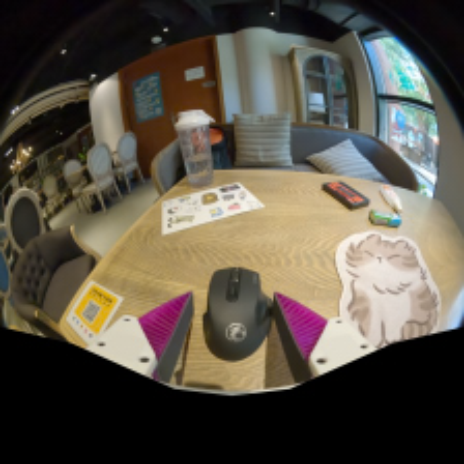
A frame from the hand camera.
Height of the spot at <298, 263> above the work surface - 0.000 metres
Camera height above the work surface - 0.197 metres
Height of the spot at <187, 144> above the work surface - 0.136 metres
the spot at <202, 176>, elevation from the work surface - 0.035 metres
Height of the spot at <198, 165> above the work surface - 0.069 metres
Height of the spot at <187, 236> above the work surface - 0.000 metres
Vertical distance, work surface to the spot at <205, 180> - 0.022 metres
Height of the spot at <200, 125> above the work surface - 0.179 metres
